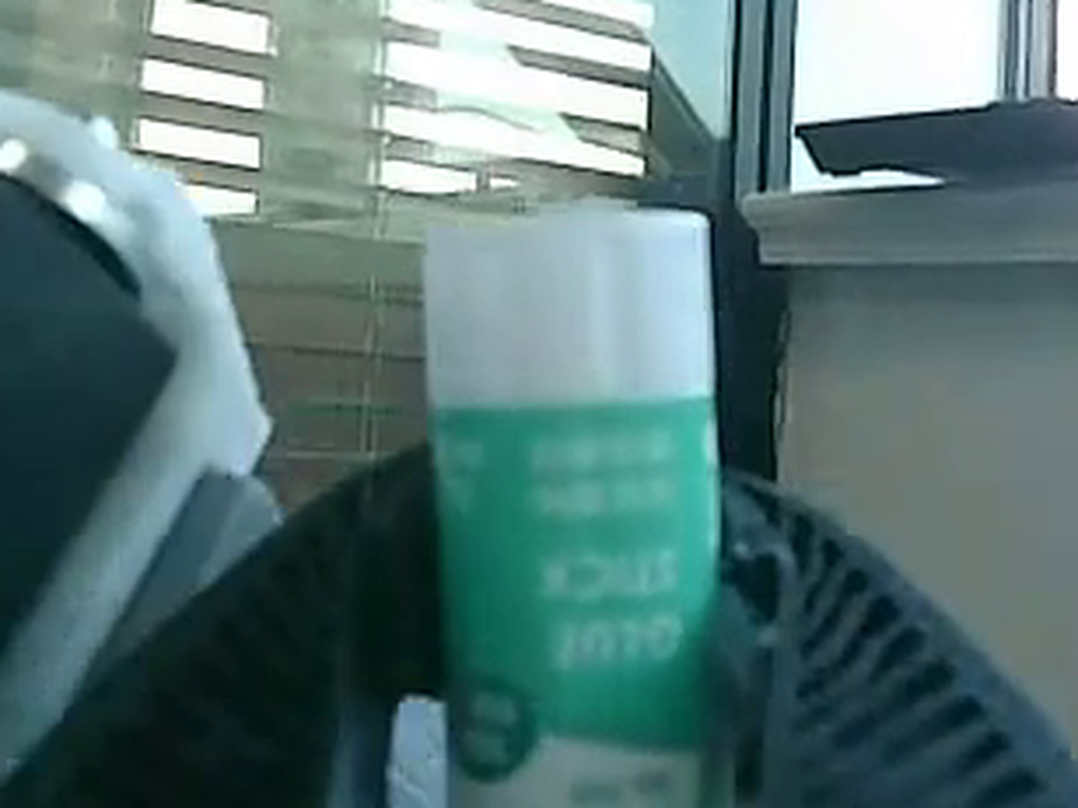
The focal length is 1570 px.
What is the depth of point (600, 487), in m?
0.110
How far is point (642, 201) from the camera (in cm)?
75.3
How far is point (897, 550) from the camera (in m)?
0.654
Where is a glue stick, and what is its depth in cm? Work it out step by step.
Location: (572, 355)
Edge pixels: (445, 632), (708, 621)
Size in pixels = √((708 − 445)² + (632 − 621)²) = 263 px
Physical size ≈ 1.9 cm
Distance = focal length × physical size / size in pixels = 1570 × 1.9 / 263 = 11.3 cm
